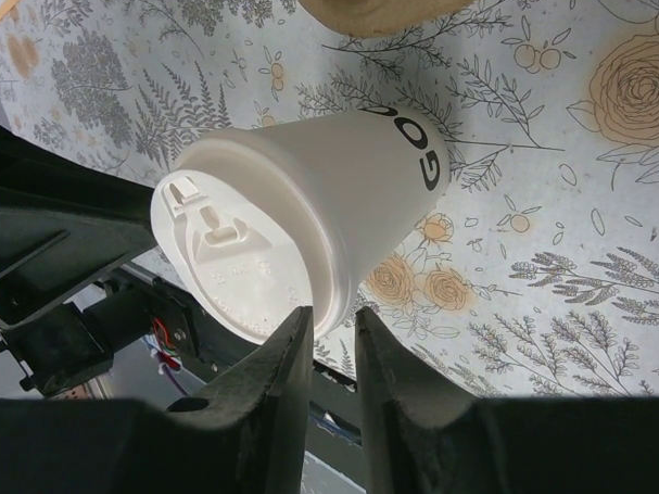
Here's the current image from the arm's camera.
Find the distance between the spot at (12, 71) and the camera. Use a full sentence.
The z-distance from the camera to the spot at (12, 71) is 22.1 inches.
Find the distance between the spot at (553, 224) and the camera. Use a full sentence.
The z-distance from the camera to the spot at (553, 224) is 8.6 inches.
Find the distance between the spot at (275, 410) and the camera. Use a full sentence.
The z-distance from the camera to the spot at (275, 410) is 2.8 inches.
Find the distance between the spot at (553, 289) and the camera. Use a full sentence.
The z-distance from the camera to the spot at (553, 289) is 9.2 inches.
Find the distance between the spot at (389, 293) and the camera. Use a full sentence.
The z-distance from the camera to the spot at (389, 293) is 12.2 inches.
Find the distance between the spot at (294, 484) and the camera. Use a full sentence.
The z-distance from the camera to the spot at (294, 484) is 4.0 inches.
